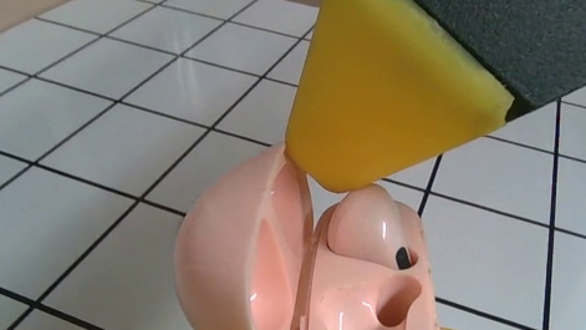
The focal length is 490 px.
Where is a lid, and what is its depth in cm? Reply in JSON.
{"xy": [245, 233], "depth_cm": 6.5}
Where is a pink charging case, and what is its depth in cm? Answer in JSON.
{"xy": [239, 273], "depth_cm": 6.1}
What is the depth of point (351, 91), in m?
0.078
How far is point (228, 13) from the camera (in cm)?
62.3
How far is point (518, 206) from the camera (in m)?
0.398
